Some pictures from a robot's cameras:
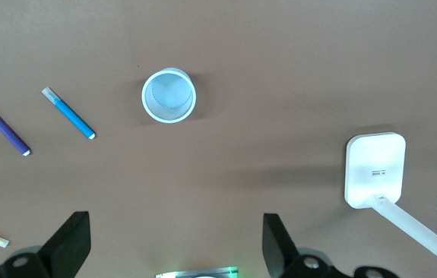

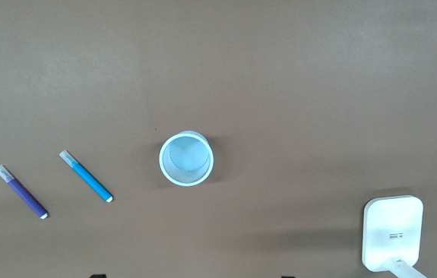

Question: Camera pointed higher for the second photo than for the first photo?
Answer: Yes.

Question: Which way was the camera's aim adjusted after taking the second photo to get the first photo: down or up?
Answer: Down.

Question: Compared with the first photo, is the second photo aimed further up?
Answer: Yes.

